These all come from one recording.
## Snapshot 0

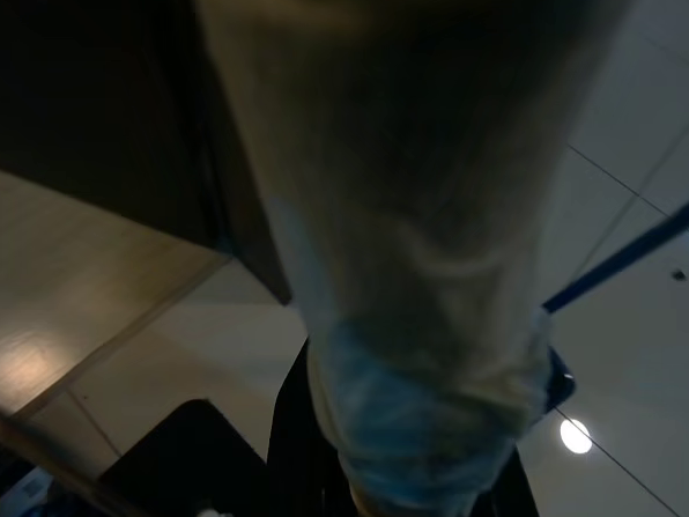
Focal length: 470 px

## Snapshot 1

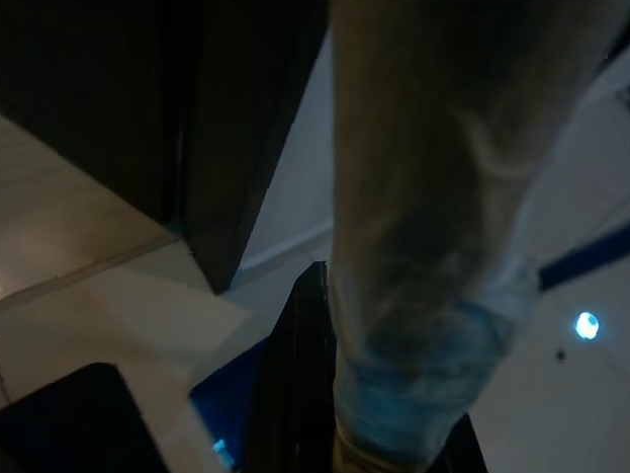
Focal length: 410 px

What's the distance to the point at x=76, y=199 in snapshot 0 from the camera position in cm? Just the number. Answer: 86.9
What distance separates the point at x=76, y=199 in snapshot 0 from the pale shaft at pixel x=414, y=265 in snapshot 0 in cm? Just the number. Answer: 96.7
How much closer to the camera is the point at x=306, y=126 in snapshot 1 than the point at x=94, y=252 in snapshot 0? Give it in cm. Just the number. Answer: 38.1
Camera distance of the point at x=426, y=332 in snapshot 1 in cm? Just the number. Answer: 6.0
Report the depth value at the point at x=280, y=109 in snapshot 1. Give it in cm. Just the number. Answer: 40.1
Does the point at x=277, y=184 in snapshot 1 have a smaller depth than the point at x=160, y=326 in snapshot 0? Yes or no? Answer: Yes.
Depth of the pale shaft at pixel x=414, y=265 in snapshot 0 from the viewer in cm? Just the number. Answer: 5.5
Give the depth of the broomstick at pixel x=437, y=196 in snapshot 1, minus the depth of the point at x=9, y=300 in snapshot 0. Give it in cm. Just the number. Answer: -74.7
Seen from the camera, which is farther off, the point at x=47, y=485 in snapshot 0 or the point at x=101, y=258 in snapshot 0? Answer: point at x=101, y=258 in snapshot 0
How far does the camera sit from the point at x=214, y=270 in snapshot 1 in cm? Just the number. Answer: 77.0
